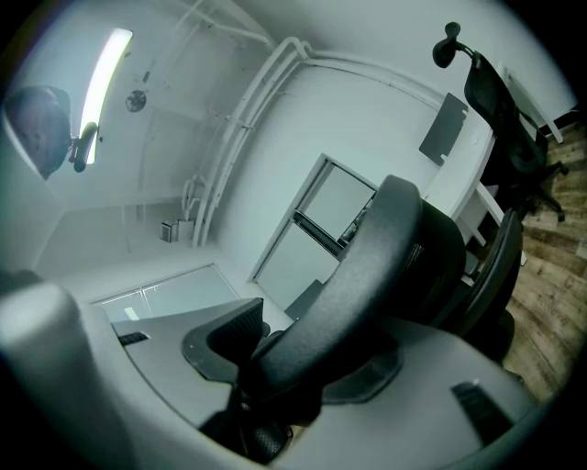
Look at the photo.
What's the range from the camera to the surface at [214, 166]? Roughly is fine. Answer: 5 feet
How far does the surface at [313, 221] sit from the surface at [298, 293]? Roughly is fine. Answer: 3 feet
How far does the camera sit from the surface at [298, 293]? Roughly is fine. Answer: 6 feet
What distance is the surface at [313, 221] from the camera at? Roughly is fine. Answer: 5 feet
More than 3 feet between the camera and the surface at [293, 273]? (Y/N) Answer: Y
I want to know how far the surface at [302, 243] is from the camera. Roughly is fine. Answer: 6 feet
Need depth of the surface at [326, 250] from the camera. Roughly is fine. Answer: 5 feet
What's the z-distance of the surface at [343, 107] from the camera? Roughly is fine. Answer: 3 feet
